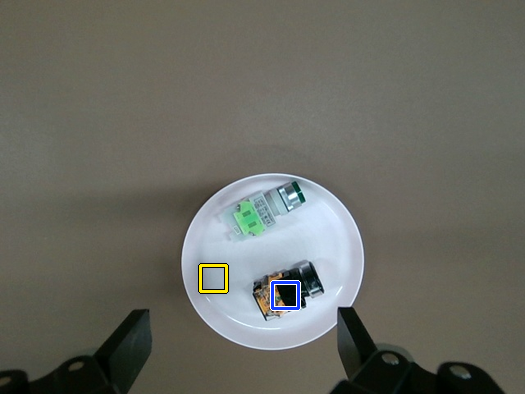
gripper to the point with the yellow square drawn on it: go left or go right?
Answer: Left.
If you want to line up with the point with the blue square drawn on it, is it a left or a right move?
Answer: Right.
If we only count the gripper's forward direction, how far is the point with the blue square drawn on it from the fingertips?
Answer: 5.6 inches.
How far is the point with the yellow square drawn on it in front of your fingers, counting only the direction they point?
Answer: 6.6 inches.
